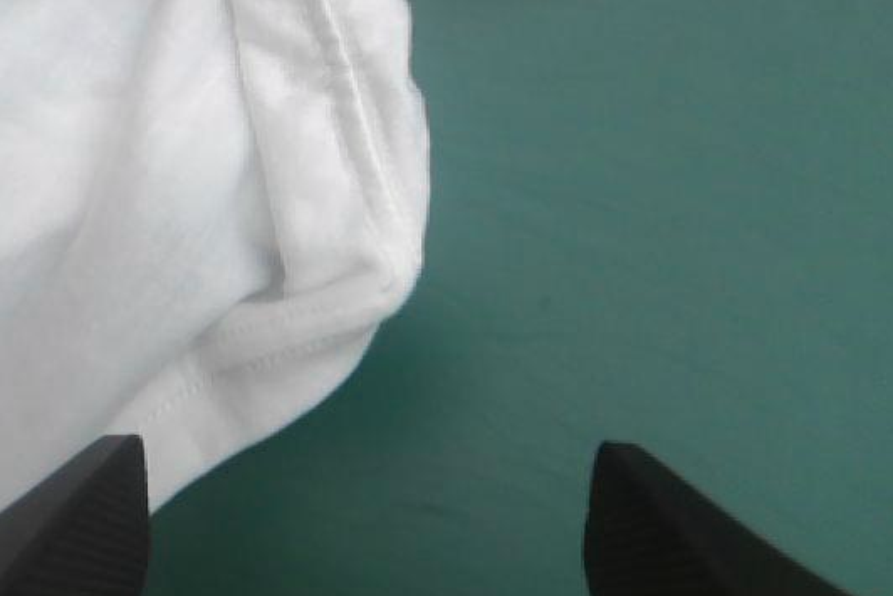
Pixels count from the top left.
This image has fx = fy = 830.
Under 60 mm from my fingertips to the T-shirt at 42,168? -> no
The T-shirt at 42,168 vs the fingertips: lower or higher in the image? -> higher
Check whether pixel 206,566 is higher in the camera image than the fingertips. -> no
